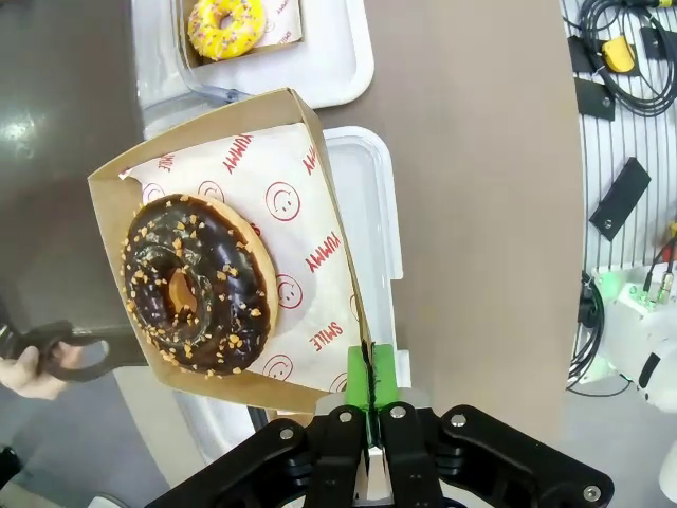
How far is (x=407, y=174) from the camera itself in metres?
0.434

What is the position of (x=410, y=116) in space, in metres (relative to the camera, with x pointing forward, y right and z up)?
(0.414, 0.085, 0.162)

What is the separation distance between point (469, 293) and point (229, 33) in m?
0.427

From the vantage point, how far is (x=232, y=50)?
37.3 centimetres

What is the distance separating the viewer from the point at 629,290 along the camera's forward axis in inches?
21.92

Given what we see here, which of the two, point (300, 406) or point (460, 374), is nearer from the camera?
point (300, 406)

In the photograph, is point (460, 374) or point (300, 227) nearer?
point (300, 227)

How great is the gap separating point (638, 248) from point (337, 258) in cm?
69.8

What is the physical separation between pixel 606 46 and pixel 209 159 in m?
0.643

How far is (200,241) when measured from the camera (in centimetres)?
15.3

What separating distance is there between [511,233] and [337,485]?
1.417ft

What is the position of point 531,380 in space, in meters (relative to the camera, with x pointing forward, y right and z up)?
(0.499, 0.288, -0.180)

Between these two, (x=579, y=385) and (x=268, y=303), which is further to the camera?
(x=579, y=385)

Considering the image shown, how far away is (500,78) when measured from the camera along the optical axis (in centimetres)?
39.0

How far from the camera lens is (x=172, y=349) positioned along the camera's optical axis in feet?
0.574

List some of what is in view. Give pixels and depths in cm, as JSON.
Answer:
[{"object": "chocolate-glazed donut", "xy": [197, 279], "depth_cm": 15.7}, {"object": "yellow plug", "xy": [617, 51], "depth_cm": 43.9}, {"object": "white paper liner", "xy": [296, 212], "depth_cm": 15.8}, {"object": "brown cardboard tray", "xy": [253, 386], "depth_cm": 19.5}]

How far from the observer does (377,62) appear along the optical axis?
1.308 feet

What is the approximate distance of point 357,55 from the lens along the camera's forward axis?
376 millimetres
